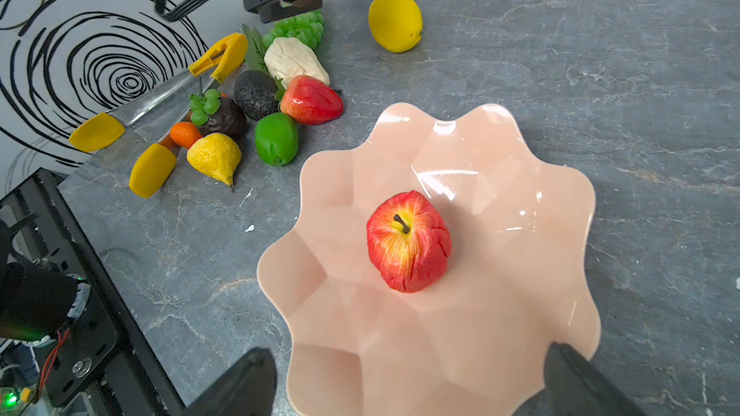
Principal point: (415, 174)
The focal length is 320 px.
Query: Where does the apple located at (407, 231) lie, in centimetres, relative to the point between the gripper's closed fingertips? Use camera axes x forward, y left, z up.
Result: 13.8, 0.0, 1.4
